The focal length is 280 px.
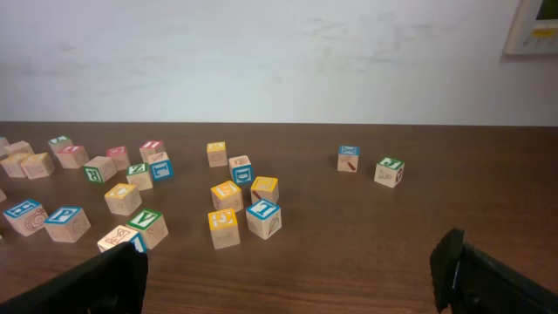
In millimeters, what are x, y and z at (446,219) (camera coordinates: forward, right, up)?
(348, 211, -79)

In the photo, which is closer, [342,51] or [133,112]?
[342,51]

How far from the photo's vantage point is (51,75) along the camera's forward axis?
644mm

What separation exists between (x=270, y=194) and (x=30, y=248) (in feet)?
0.968

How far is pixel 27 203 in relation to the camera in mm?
361

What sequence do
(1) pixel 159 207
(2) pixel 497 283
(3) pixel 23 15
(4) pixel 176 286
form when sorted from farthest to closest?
1. (3) pixel 23 15
2. (1) pixel 159 207
3. (4) pixel 176 286
4. (2) pixel 497 283

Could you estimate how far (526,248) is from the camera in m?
0.306

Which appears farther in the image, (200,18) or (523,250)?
(200,18)

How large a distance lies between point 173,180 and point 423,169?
0.399 metres

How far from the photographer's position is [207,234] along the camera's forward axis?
344 millimetres

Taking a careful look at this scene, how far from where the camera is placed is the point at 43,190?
1.445 feet

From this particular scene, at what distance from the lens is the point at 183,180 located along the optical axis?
0.449 m

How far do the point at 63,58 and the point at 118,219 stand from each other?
469mm

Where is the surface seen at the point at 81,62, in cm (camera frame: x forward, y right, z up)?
(61.9, -43.1, 20.7)

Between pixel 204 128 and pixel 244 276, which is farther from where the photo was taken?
pixel 204 128

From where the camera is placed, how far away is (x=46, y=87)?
0.661 meters

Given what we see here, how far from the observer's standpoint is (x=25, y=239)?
348 millimetres

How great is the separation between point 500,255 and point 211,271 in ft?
1.010

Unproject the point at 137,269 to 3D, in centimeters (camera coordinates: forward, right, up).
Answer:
(8.9, -4.4, -3.6)

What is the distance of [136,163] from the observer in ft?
1.652

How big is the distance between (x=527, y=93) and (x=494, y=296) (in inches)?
26.14

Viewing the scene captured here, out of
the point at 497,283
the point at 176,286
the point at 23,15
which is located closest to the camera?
the point at 497,283

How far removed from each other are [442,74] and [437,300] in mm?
567
